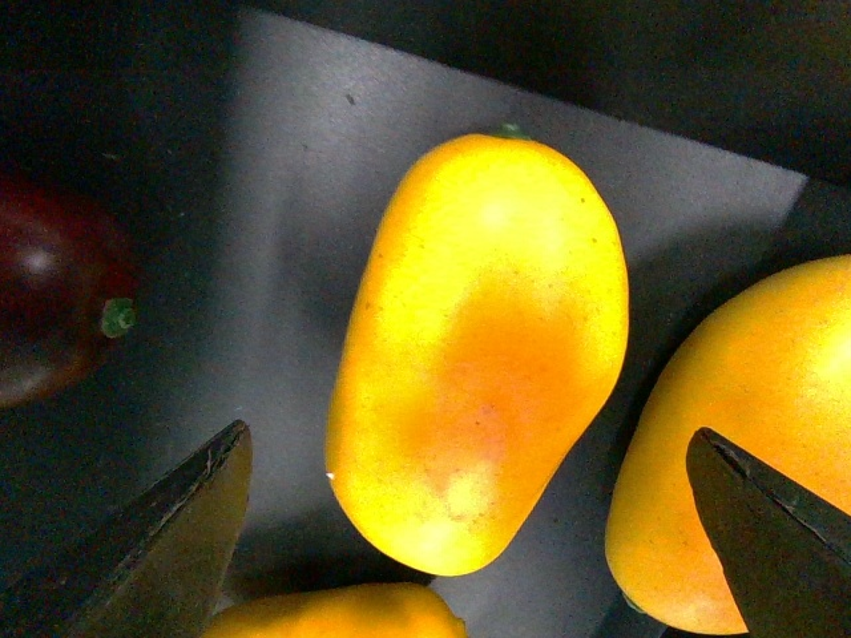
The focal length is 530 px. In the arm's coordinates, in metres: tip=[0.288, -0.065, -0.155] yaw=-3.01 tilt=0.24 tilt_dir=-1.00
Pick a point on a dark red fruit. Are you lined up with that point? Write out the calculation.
Dark red fruit: pixel (47, 306)
Going straight down, the gripper lands at: (469, 415)
Error right in the image: about -0.089 m
Error up in the image: about 0.021 m
Image right, in the arm's axes = (cos(yaw), sin(yaw)) = (cos(-3.01), sin(-3.01)) = (-0.991, -0.131)
Image up, in the arm's axes = (-sin(yaw), cos(yaw)) = (0.131, -0.991)
Move = error right * image right + error up * image up = -0.089 * (-0.991, -0.131) + 0.021 * (0.131, -0.991) = (0.091, -0.009) m
Goal = tip + move = (0.288, -0.065) + (0.091, -0.009) = (0.379, -0.074) m
Length of the move = sqrt(0.091^2 + (-0.009)^2) = 0.091 m
Lined up (within 0.02 m)? 0.091 >= 0.02, so no
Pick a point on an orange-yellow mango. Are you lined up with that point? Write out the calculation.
Orange-yellow mango: pixel (479, 346)
Going straight down, the gripper lands at: (469, 415)
Error right in the image: about 0.001 m
Error up in the image: about 0.015 m
Image right, in the arm's axes = (cos(yaw), sin(yaw)) = (cos(-3.01), sin(-3.01)) = (-0.991, -0.131)
Image up, in the arm's axes = (-sin(yaw), cos(yaw)) = (0.131, -0.991)
Move = error right * image right + error up * image up = 0.001 * (-0.991, -0.131) + 0.015 * (0.131, -0.991) = (0.001, -0.015) m
Goal = tip + move = (0.288, -0.065) + (0.001, -0.015) = (0.289, -0.080) m
Length of the move = sqrt(0.001^2 + (-0.015)^2) = 0.015 m
Lined up (within 0.02 m)? 0.015 < 0.02, so yes
